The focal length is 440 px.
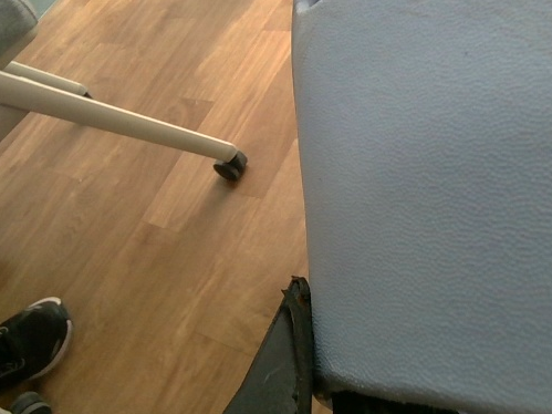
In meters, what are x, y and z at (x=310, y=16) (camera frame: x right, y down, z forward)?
(0.007, -0.038, 0.088)

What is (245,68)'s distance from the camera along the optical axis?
3.006 feet

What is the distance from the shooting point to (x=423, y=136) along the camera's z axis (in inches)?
2.47

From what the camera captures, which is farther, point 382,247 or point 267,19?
point 267,19

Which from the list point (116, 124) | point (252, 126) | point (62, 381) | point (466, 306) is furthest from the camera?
point (252, 126)

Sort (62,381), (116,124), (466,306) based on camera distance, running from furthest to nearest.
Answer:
(62,381)
(116,124)
(466,306)

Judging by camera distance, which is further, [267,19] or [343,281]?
[267,19]

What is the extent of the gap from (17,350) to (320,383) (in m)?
0.689

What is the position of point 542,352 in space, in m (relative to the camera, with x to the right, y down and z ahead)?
(0.033, 0.018, 0.054)

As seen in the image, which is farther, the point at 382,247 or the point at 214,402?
the point at 214,402

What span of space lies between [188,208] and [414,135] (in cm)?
72.3

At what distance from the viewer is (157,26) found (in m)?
1.153

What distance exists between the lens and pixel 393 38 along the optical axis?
0.069m

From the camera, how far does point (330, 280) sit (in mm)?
76

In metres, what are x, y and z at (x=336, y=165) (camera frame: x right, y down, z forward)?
(0.010, -0.007, 0.074)

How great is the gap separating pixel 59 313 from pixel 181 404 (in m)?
0.244

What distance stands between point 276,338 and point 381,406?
0.020 m

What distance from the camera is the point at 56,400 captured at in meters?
0.653

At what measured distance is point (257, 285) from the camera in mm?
632

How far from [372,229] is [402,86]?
22 mm

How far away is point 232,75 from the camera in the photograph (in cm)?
91.7

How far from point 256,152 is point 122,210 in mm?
278

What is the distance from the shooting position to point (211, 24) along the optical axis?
3.469 feet
